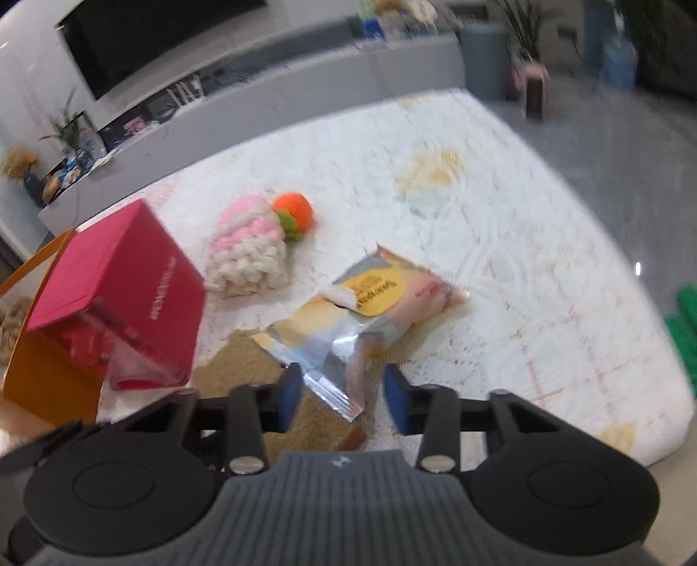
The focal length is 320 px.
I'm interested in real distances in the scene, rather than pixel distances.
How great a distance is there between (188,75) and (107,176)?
0.847 meters

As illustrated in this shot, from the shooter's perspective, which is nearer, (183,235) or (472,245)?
(472,245)

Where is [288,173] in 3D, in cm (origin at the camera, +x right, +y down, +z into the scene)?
(-7.8, -16.4, 42.2)

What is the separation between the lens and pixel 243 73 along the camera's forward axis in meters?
1.547

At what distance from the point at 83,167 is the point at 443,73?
2.376m

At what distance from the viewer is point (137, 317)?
21.0 centimetres

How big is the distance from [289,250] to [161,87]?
201.8cm

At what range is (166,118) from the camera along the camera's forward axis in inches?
60.10

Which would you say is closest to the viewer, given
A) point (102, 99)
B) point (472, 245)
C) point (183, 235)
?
point (472, 245)

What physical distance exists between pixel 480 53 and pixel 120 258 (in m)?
1.645

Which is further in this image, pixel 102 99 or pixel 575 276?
pixel 102 99

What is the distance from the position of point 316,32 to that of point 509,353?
1.939 metres

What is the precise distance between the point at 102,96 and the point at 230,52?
95.1 cm

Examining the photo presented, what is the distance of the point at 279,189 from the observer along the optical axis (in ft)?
1.315

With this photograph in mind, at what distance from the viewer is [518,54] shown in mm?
1207

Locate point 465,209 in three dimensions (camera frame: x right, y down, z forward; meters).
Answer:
(0.118, -0.083, 0.298)

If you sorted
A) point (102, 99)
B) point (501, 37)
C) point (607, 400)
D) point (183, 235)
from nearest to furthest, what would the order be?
point (607, 400) < point (183, 235) < point (501, 37) < point (102, 99)

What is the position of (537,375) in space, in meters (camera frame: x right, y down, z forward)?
(0.131, 0.055, 0.189)

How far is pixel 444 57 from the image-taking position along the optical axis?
1.304 meters

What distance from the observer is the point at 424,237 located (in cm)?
28.8

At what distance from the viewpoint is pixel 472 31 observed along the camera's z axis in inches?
41.42

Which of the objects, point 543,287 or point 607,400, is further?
point 543,287

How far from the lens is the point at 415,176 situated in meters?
0.347
